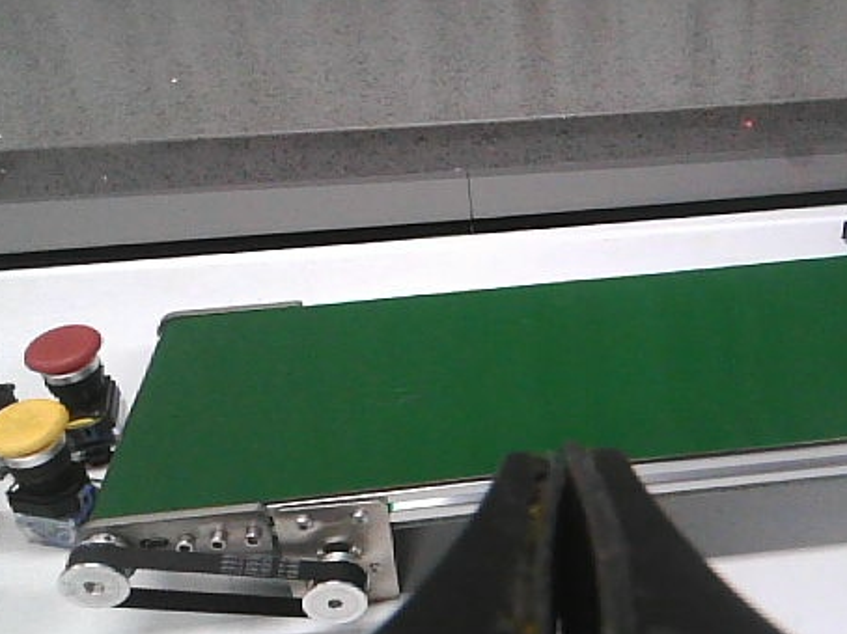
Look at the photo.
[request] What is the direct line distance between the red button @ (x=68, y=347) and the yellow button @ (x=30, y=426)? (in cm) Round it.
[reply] ~6 centimetres
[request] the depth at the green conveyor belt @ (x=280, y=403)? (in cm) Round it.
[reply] 45 centimetres.
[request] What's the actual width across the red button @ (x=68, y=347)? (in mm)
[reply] I'd say 37 millimetres.
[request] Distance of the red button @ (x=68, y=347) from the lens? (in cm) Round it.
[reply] It's roughly 49 centimetres from the lens.
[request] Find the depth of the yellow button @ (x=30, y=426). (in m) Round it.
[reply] Estimated at 0.44 metres.
